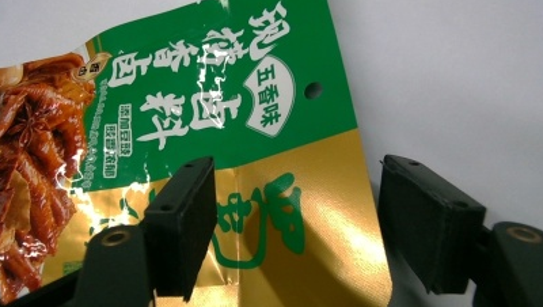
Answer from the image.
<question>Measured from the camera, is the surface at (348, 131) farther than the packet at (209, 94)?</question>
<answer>No.</answer>
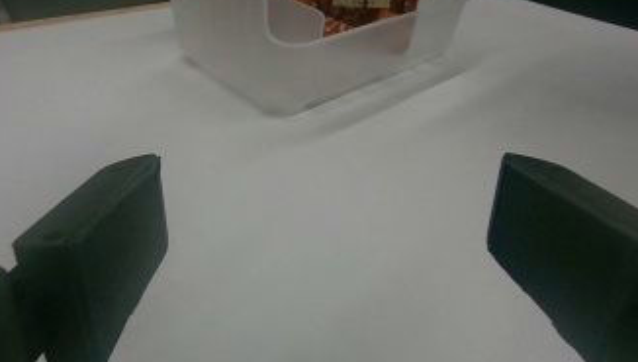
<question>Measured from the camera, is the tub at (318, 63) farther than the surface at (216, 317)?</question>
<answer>Yes.</answer>
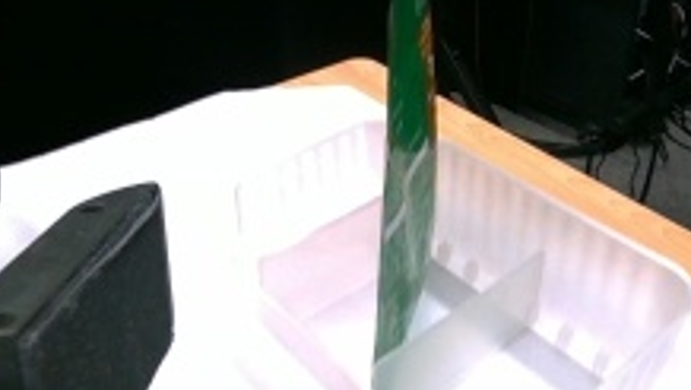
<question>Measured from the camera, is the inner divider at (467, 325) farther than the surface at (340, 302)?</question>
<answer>No.</answer>
